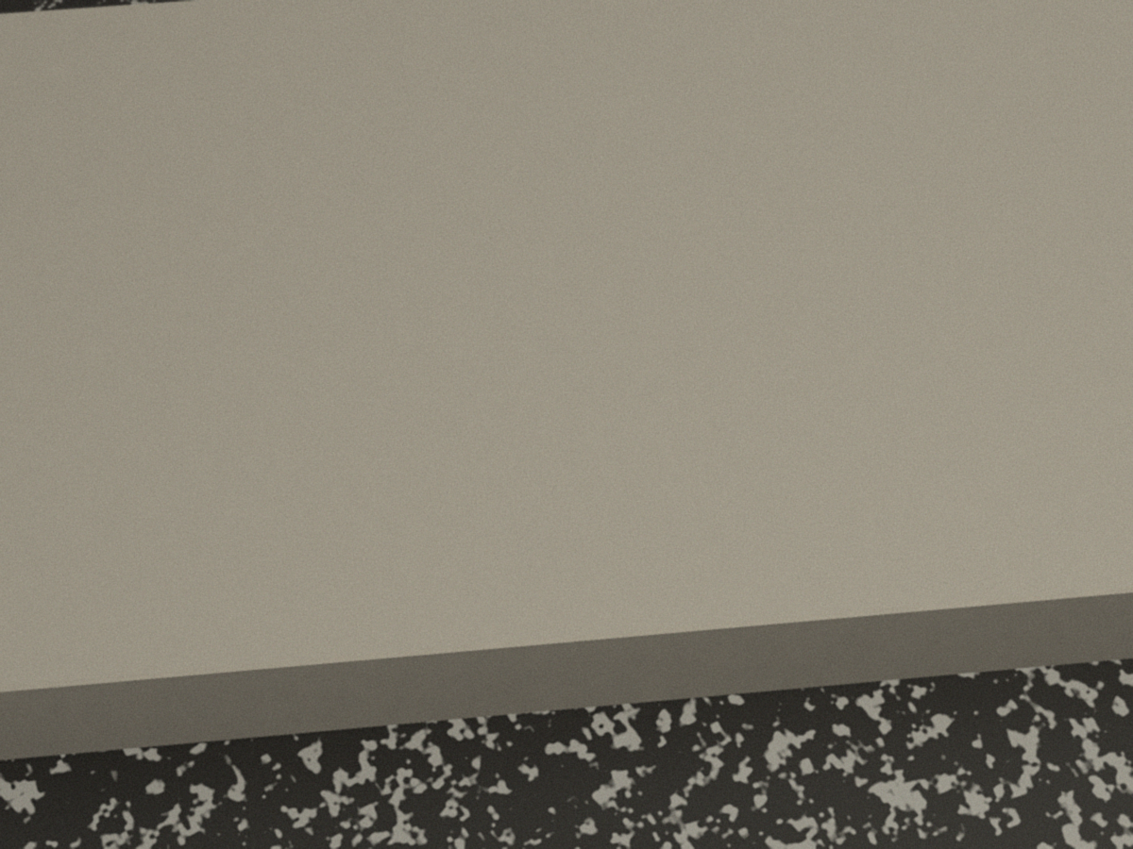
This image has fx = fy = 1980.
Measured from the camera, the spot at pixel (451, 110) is 0.398m away.
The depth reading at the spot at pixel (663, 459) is 0.357m.
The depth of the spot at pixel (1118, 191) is 0.389m.
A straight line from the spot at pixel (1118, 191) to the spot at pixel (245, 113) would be 0.174m long.
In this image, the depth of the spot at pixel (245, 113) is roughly 0.397m.
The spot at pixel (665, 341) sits 0.370m from the camera.
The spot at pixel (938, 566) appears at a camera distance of 0.346m.
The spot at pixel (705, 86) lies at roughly 0.402m from the camera.
